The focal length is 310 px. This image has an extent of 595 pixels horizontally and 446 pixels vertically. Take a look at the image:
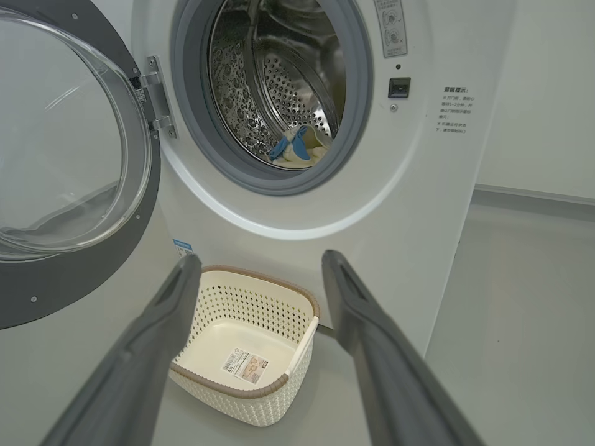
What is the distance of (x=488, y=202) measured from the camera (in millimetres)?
1045

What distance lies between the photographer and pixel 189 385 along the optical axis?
431 millimetres

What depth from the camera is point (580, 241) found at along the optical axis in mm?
856

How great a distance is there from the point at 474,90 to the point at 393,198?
0.471 feet

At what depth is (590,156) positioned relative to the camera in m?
0.831

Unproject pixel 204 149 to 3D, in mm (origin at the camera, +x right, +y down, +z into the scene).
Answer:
(-165, -131, 529)

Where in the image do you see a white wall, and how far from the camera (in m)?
(569, 93), 0.780 m

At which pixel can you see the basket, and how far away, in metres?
(263, 273), 0.608 metres

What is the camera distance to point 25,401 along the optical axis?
0.516 m

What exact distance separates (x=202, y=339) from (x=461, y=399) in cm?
47.2

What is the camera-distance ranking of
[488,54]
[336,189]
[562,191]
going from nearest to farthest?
[488,54]
[336,189]
[562,191]

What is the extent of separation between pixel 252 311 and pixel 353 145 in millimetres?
394

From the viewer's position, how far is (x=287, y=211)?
527 mm

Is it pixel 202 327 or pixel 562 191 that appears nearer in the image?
pixel 202 327

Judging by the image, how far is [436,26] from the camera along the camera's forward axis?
0.975 feet

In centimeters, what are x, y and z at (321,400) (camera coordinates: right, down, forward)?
(3.8, 29.5, 51.8)

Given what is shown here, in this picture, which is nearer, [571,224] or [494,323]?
[494,323]

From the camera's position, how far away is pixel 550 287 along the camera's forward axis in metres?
0.724

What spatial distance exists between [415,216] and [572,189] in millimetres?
761
